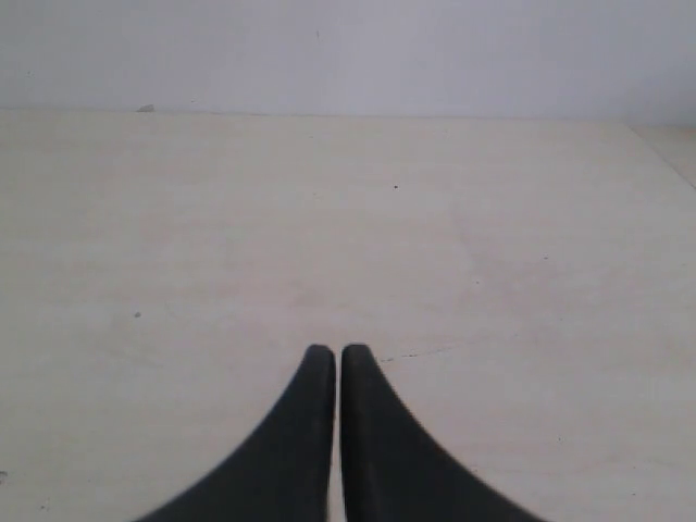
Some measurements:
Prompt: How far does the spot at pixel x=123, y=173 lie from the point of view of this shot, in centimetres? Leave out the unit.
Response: 53.4

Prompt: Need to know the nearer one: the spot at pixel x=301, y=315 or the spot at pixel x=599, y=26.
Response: spot at pixel x=301, y=315

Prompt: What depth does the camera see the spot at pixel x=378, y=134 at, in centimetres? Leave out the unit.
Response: 64.1

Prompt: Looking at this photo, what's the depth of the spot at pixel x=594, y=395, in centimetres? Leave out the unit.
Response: 32.4

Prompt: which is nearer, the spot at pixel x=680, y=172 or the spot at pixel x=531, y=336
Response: spot at pixel x=531, y=336

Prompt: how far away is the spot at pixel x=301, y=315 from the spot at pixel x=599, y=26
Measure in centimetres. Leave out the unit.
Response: 49.8

